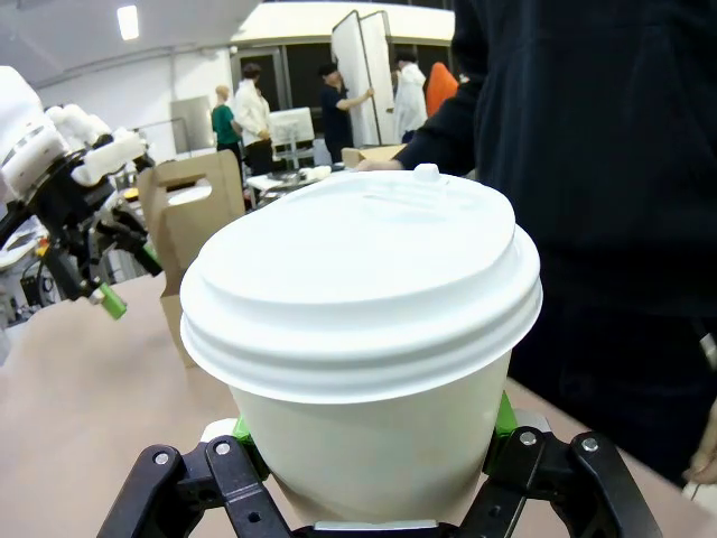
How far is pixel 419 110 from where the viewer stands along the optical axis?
3349 millimetres

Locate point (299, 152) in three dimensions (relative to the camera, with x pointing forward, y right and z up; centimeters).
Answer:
(521.9, -78.0, 167.3)

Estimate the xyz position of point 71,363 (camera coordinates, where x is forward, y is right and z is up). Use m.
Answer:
(0.458, -0.397, -0.117)

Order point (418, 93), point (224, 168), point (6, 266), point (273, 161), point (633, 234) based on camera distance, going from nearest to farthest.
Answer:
point (633, 234) < point (224, 168) < point (6, 266) < point (418, 93) < point (273, 161)

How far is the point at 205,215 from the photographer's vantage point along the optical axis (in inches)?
18.68

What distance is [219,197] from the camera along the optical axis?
1.537 feet

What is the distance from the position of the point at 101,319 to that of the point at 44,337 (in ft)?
0.380

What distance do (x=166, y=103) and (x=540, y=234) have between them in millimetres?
6322

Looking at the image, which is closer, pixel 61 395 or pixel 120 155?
pixel 120 155

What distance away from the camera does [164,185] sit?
0.435 m

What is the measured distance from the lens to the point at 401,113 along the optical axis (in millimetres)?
3385

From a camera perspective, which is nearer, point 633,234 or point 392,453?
point 392,453

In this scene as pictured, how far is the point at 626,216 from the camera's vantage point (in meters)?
0.232

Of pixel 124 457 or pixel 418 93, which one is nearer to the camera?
pixel 124 457

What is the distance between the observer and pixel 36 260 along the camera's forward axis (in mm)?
1667

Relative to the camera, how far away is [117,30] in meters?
3.596

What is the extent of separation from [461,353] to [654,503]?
0.271 meters

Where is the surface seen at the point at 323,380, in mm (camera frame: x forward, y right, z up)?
(66, -6, -17)

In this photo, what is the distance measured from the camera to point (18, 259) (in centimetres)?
156.6

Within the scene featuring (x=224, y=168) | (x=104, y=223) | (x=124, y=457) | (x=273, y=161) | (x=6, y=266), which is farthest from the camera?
(x=273, y=161)

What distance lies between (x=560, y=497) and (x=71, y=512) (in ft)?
1.158

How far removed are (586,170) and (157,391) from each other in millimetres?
453

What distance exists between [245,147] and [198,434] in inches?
160.89
